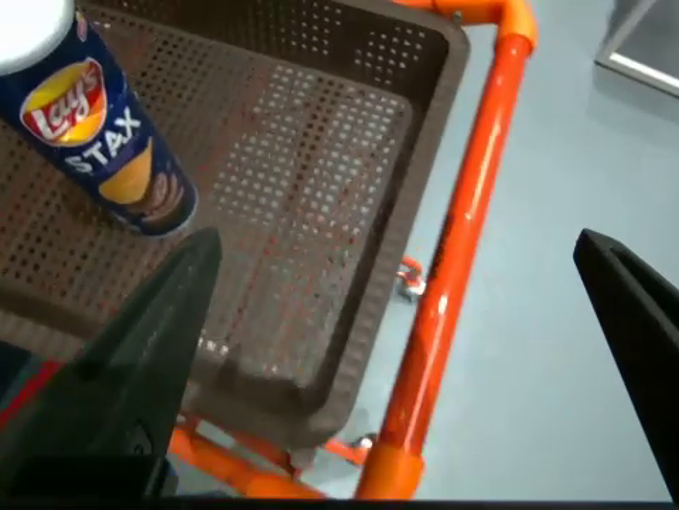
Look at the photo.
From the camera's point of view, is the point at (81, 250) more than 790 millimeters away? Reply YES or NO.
NO.
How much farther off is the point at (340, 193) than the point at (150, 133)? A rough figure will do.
Around 104 millimeters.
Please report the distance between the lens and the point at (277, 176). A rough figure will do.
Around 427 millimeters.
